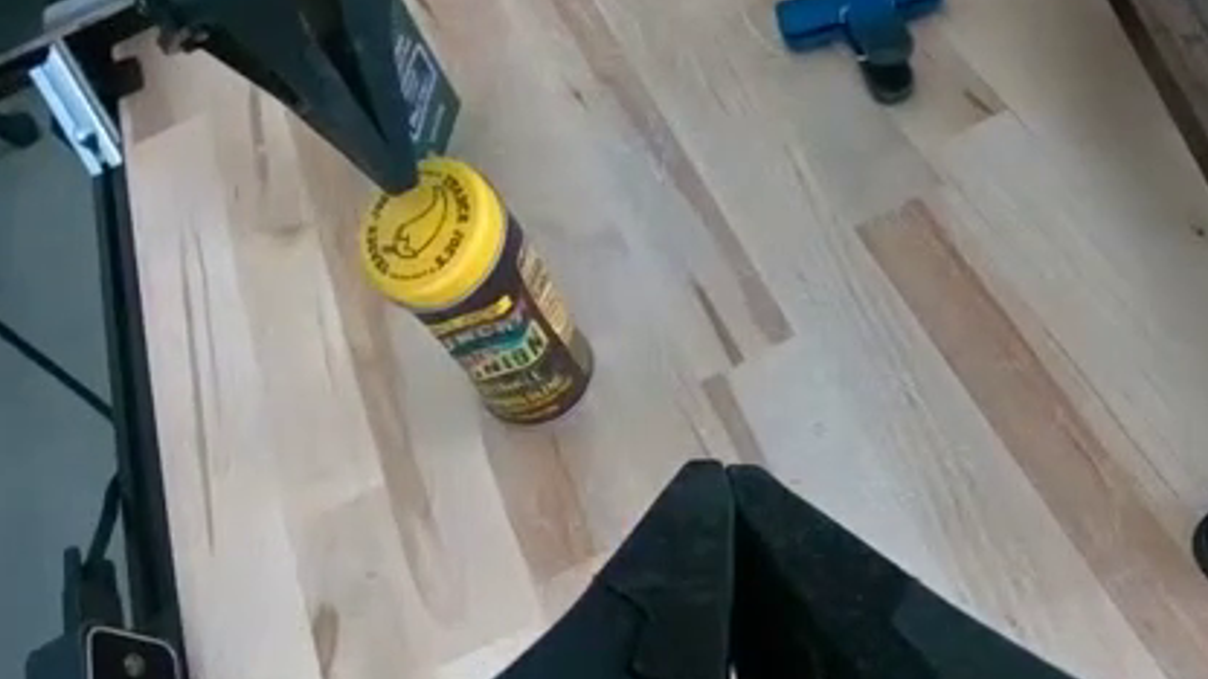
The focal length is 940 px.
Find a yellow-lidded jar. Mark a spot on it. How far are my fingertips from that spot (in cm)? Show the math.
Where the fingertips would meet: at (731, 501), depth ~ 10.9 cm
Yellow-lidded jar: at (451, 262), depth ~ 29.0 cm
Forward = object depth - fingertip depth = 29.0 - 10.9 = 18.1 cm
Right of the fingertips ~ -6.9 cm
Down from the fingertips ~ -4.3 cm
Total distance = sqrt(forward**2 + right**2 + down**2) = sqrt(18.1**2 + (-6.9)**2 + (-4.3)**2) = 19.8 cm
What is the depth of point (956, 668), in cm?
6.0
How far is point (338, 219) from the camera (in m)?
0.466
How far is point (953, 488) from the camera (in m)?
0.333
